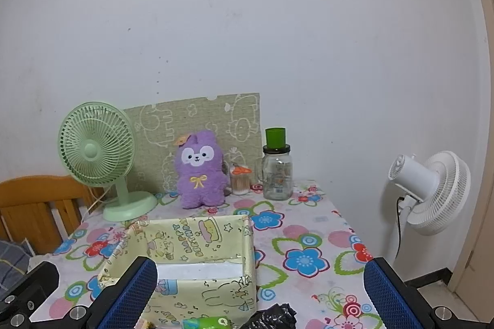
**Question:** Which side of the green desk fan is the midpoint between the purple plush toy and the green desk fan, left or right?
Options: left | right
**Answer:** right

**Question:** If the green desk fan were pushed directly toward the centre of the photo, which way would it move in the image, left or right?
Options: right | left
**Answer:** right

